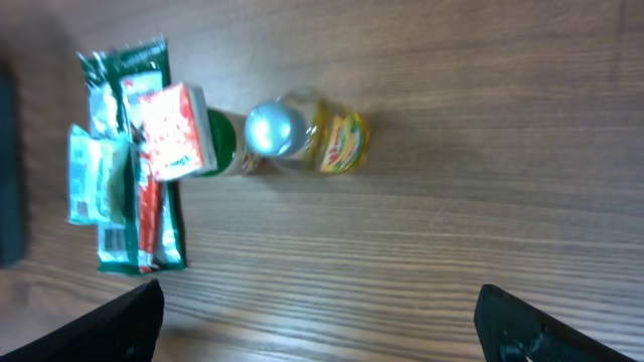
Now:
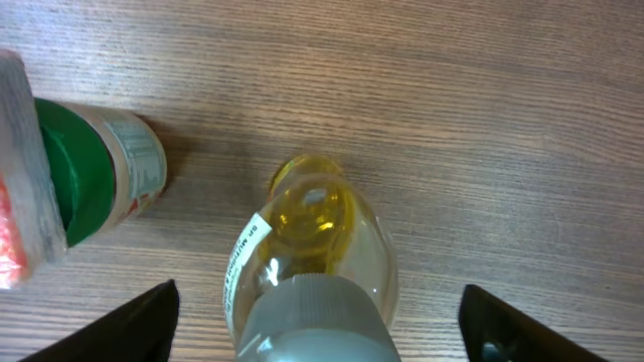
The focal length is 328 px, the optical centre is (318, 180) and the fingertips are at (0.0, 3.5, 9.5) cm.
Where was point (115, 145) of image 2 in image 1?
[236, 126]
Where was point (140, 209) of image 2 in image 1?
[250, 163]
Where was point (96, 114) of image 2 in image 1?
[231, 116]
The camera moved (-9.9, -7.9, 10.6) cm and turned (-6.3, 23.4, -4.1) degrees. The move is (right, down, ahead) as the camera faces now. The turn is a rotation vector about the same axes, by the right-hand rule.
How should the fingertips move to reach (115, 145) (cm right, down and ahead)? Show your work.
Match in image 1: (236, 126)
Lens distortion: small
Without the rotation = (236, 126) rotated by (6.3, -23.4, 4.1) degrees = (69, 58)
Shift in y = 58 - 145 = -87 px
Pixels from centre = 58 - 180 = -122 px
Depth = (focal length * move down - pixels from centre * move ahead) / shift = (328 * (-7.9) - (-122) * 10.6) / (-87) = (-2591.2 - (-1293.2)) / (-87) = -1298 / (-87) = 14.9 cm
Right of the camera ≈ -9.4 cm
Down from the camera ≈ -1.6 cm
From the fingertips = (right, down, depth) - fingertips = (-9.4, -1.6, 14.9) - (0.0, 3.5, 9.5) = (-9.4, -5.1, 5.4) cm
If I closed now, would that point be between the fingertips? no
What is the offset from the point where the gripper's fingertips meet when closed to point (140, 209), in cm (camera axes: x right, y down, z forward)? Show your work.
Match in image 1: (250, 163)
Lens distortion: small
Without the rotation = (250, 163) rotated by (6.3, -23.4, 4.1) degrees = (88, 107)
Shift in y = 107 - 209 = -102 px
Pixels from centre = 107 - 180 = -73 px
Depth = (focal length * move down - pixels from centre * move ahead) / shift = (328 * (-7.9) - (-73) * 10.6) / (-102) = (-2591.2 - (-773.8)) / (-102) = -1817.4 / (-102) = 17.8 cm
Right of the camera = (x - centre x) * depth / focal length = (140 - 318) * 17.8 / 328 = -9.7 cm
Down from the camera = (y - centre y) * depth / focal length = (209 - 180) * 17.8 / 328 = 1.6 cm
From the fingertips = (right, down, depth) - fingertips = (-9.7, 1.6, 17.8) - (0.0, 3.5, 9.5) = (-9.7, -1.9, 8.3) cm
If I closed now, would that point be between the fingertips? no
